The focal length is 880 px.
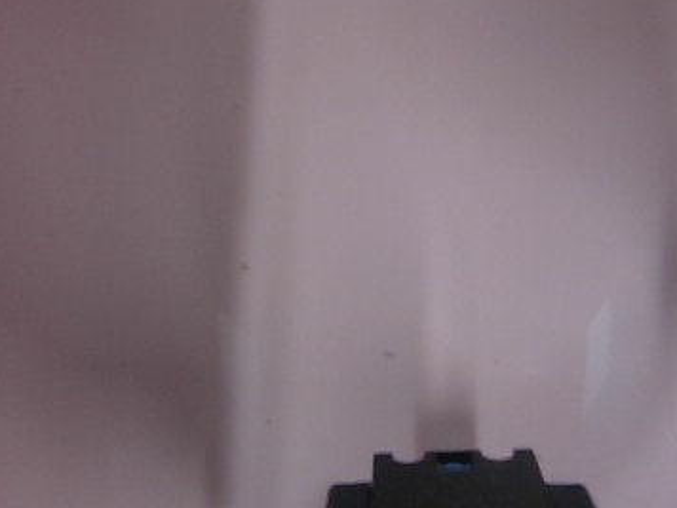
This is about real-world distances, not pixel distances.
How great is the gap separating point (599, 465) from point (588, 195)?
0.176 feet

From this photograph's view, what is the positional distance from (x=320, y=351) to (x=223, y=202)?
3.4 centimetres

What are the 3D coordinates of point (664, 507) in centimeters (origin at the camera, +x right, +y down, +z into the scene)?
(6.5, 5.0, 17.4)

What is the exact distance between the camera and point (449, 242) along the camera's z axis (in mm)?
167

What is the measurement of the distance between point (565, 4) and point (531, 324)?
0.060 m

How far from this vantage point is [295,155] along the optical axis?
16.5cm

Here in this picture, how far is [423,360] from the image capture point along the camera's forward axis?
0.171m

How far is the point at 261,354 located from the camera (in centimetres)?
17.1

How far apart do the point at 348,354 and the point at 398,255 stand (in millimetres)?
21

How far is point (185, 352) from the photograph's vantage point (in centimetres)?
17.1

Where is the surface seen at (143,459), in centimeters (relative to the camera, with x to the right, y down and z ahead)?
(-3.7, 4.0, 17.5)

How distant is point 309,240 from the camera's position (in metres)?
0.168

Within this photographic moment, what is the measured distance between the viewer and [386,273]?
168 mm

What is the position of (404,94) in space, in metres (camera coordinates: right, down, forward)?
(0.012, -0.030, 0.163)

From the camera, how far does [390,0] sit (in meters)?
0.160

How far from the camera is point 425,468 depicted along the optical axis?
0.152 m

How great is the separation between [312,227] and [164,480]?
0.188 ft

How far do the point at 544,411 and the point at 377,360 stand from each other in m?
0.034
